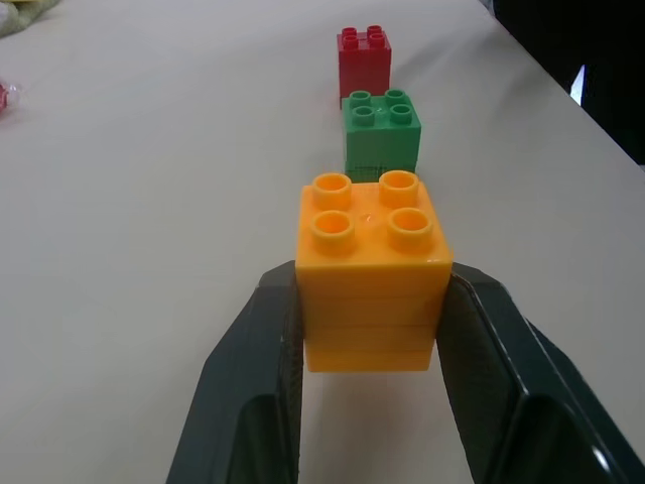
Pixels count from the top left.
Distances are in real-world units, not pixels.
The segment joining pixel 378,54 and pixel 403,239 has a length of 18.2 centimeters.
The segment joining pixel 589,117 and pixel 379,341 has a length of 22.2 centimeters.
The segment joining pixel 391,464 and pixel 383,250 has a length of 4.8 centimeters.
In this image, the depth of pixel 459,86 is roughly 26.8 centimeters.
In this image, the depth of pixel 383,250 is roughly 8.1 centimeters.
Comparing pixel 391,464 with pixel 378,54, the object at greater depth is pixel 378,54.
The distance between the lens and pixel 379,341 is 9.2 centimeters.
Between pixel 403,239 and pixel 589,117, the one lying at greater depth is pixel 589,117.
